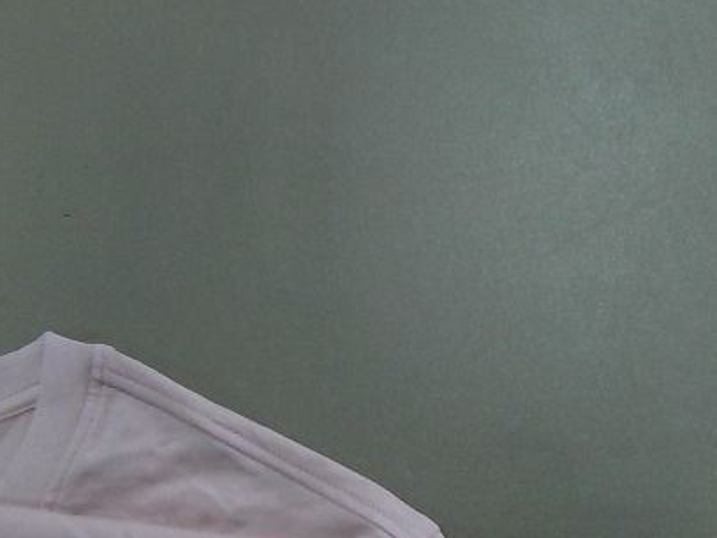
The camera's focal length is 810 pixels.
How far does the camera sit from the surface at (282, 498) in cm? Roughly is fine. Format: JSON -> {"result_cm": 27}
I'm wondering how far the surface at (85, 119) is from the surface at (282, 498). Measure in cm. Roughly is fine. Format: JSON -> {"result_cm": 17}
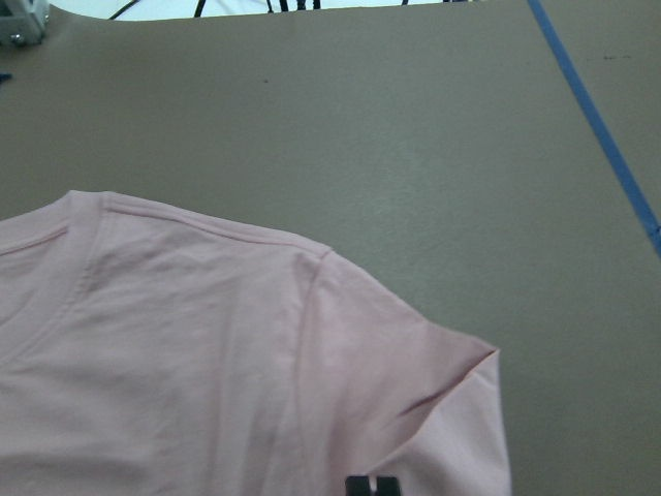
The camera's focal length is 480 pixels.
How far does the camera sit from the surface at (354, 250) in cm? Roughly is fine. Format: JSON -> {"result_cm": 26}
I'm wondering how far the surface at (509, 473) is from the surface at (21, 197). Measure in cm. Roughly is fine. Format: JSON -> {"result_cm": 30}
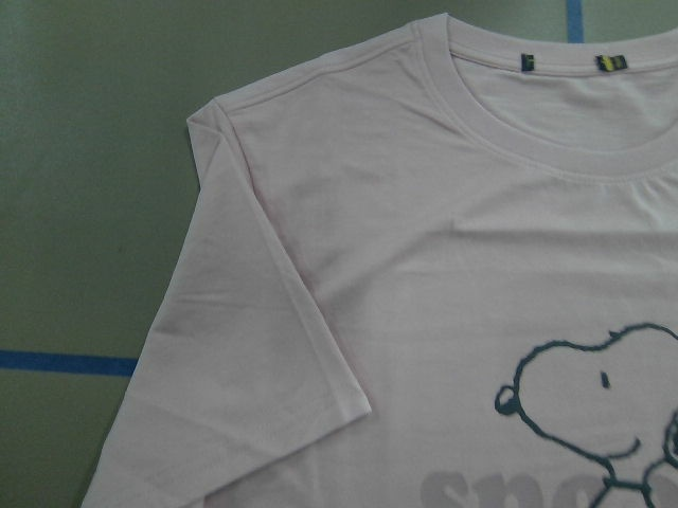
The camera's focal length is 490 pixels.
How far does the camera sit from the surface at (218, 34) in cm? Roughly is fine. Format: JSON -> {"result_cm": 31}
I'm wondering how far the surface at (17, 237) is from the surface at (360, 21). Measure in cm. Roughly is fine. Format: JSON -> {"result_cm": 24}
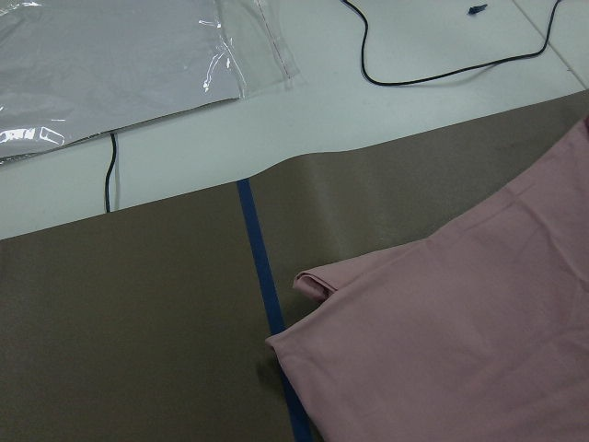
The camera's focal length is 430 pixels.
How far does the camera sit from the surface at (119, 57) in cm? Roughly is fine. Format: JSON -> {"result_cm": 57}
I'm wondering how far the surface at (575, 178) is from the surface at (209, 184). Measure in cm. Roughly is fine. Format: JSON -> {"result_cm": 34}
